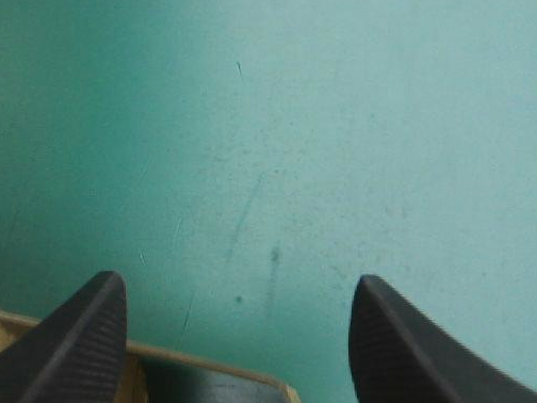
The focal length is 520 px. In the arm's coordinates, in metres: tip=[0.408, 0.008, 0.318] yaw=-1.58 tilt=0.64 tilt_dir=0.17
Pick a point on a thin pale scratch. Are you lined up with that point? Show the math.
Thin pale scratch: at (256, 189)
Spot straight below the gripper: (278, 317)
Offset right in the picture: about -0.015 m
Offset up in the picture: about 0.088 m
Picture right, in the arm's axes = (cos(yaw), sin(yaw)) = (cos(-1.58), sin(-1.58)) = (-0.009, -1.000)
Picture up, in the arm's axes = (-sin(yaw), cos(yaw)) = (1.000, -0.009)
Move = offset right * picture right + offset up * picture up = -0.015 * (-0.009, -1.000) + 0.088 * (1.000, -0.009) = (0.088, 0.014) m
Target = tip + move = (0.408, 0.008) + (0.088, 0.014) = (0.496, 0.022) m
Length of the move = sqrt(0.088^2 + 0.014^2) = 0.089 m
Lined up (within 0.02 m)? 0.089 >= 0.02, so no
